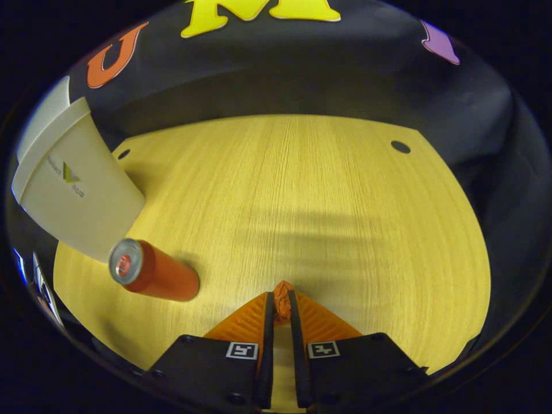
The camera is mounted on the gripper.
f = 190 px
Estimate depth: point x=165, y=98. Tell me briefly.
Its depth is about 36.6 cm.
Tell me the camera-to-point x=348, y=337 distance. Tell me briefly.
Its depth is about 6.6 cm.
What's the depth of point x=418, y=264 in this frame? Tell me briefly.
Close to 19.7 cm.
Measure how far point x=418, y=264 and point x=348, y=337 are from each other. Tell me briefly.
It's about 21.6 cm.
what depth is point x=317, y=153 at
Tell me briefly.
It's about 34.9 cm away.
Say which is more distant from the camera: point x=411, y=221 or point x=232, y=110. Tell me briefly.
Point x=232, y=110 is more distant.
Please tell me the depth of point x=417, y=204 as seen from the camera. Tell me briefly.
Somewhere near 25.8 cm.
